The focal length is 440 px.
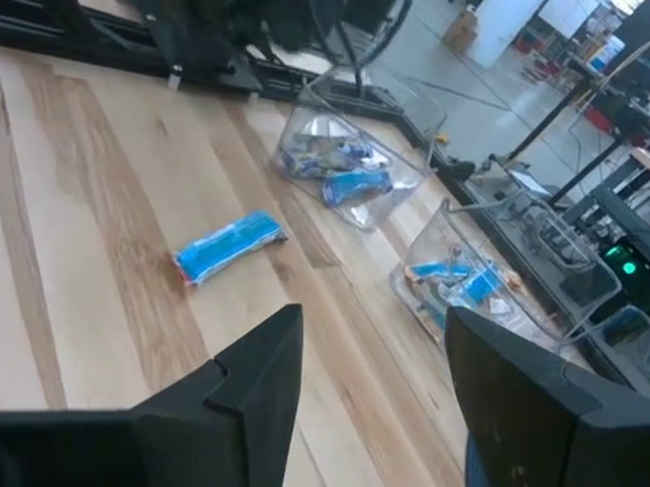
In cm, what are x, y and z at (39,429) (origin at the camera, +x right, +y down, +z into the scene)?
(-2.3, 1.5, 3.5)

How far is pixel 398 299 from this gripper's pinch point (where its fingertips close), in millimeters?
361

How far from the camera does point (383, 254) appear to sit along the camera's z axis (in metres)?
0.503

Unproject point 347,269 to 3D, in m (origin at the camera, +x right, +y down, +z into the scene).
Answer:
(0.023, 0.027, 0.452)

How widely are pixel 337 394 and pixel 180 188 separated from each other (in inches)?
9.13

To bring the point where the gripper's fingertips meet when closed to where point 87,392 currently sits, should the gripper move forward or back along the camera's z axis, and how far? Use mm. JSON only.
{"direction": "forward", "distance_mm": 148}

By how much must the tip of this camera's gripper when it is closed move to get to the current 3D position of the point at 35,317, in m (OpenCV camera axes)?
(-0.190, 0.026, 0.162)

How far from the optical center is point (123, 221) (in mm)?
353

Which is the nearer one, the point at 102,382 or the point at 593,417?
the point at 593,417

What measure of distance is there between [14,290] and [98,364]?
71 mm

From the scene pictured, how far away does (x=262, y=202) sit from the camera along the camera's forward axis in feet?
1.498

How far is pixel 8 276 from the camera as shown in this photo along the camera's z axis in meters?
0.280

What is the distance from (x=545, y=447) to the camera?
0.064m

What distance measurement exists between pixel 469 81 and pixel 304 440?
4571 millimetres

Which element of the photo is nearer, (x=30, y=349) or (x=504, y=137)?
(x=30, y=349)

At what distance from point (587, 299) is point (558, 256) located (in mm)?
79

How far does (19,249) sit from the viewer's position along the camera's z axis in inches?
11.62

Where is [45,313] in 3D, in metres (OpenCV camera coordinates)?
(-0.174, 0.043, 0.276)

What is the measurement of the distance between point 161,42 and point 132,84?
0.075 m

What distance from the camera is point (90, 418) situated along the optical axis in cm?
3.5

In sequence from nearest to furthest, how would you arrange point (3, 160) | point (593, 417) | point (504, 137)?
1. point (593, 417)
2. point (3, 160)
3. point (504, 137)

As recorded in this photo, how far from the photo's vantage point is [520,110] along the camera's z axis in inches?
153.83

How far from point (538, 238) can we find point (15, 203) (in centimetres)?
62.9

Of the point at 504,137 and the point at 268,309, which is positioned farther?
the point at 504,137

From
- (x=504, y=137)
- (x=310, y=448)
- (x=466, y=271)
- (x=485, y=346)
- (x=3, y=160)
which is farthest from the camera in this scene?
(x=504, y=137)

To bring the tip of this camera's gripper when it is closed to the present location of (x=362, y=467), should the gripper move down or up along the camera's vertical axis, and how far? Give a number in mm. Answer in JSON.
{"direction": "down", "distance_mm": 140}

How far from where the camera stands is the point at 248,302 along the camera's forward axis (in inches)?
14.18
